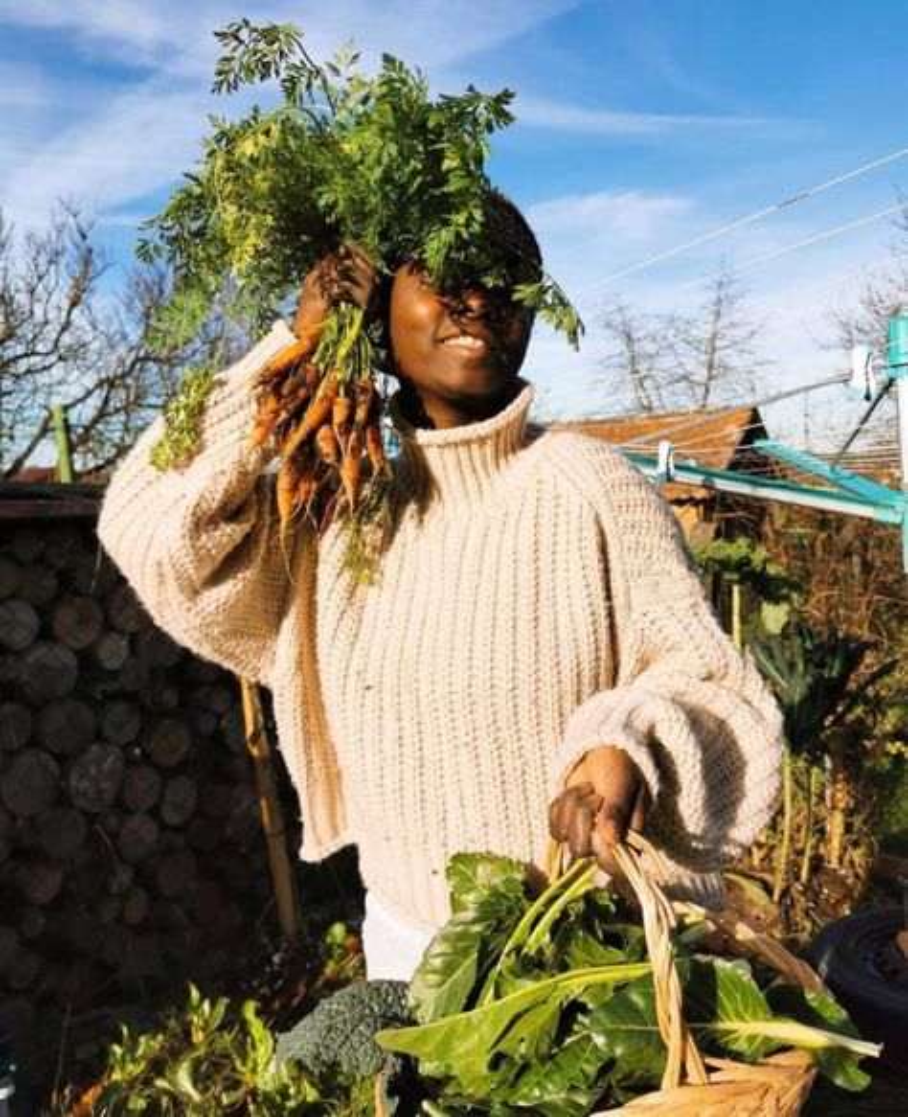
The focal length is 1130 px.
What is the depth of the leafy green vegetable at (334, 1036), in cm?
154.0
